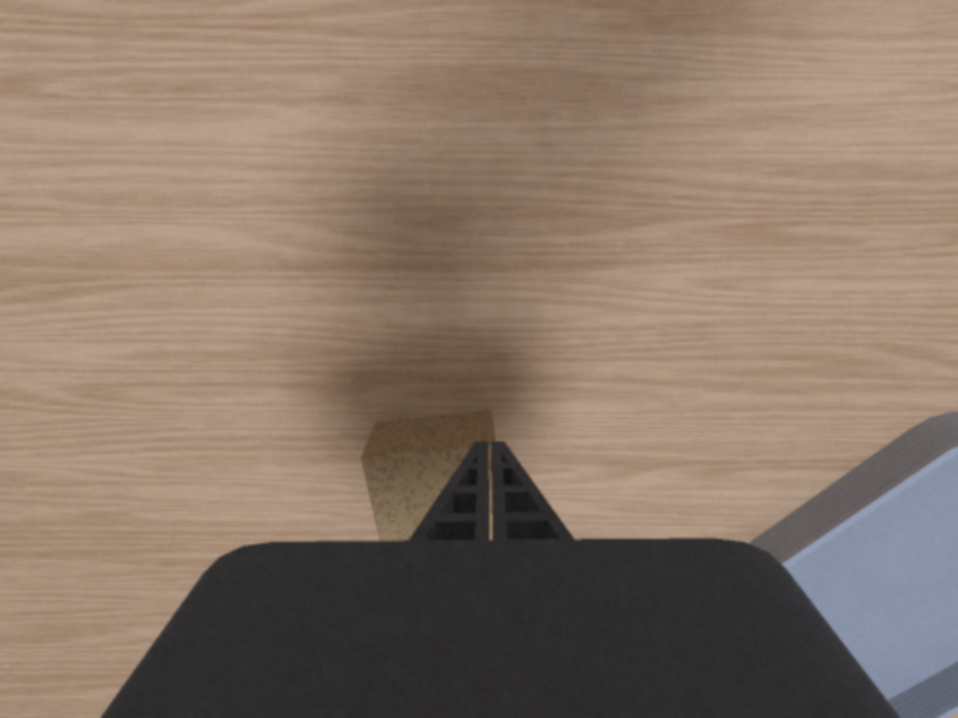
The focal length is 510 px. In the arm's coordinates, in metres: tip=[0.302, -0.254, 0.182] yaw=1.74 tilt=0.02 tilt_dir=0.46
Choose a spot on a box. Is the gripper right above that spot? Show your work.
Box: pixel (418, 465)
Where the gripper would land: (487, 350)
Gap right in the picture ≈ -0.030 m
Gap up in the picture ≈ -0.039 m
Picture right, in the arm's axes = (cos(yaw), sin(yaw)) = (cos(1.74), sin(1.74)) = (-0.168, 0.986)
Picture up, in the arm's axes = (-sin(yaw), cos(yaw)) = (-0.986, -0.168)
Move = gap right × picture right + gap up × picture up = -0.030 × (-0.168, 0.986) + (-0.039) × (-0.986, -0.168) = (0.043, -0.023) m
Target = tip + move = (0.302, -0.254) + (0.043, -0.023) = (0.345, -0.277) m
Length of the move = √(0.043² + (-0.023)²) = 0.049 m
Lined up (within 0.02 m)? 0.049 ≥ 0.02, so no
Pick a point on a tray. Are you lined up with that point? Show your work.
Tray: pixel (888, 564)
Where the gripper would land: (487, 350)
Gap right in the picture ≈ 0.214 m
Gap up in the picture ≈ -0.125 m
Picture right, in the arm's axes = (cos(yaw), sin(yaw)) = (cos(1.74), sin(1.74)) = (-0.168, 0.986)
Picture up, in the arm's axes = (-sin(yaw), cos(yaw)) = (-0.986, -0.168)
Move = gap right × picture right + gap up × picture up = 0.214 × (-0.168, 0.986) + (-0.125) × (-0.986, -0.168) = (0.087, 0.232) m
Target = tip + move = (0.302, -0.254) + (0.087, 0.232) = (0.389, -0.022) m
Length of the move = √(0.087² + 0.232²) = 0.248 m
Lined up (within 0.02 m)? 0.248 ≥ 0.02, so no
